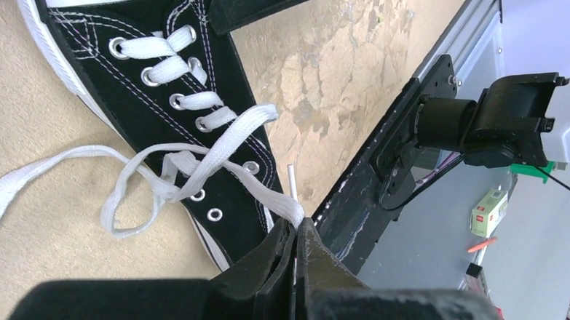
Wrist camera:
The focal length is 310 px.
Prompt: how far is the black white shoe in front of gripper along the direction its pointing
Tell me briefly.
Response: 5.9 cm in the pointing direction.

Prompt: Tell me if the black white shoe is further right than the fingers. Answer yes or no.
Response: no

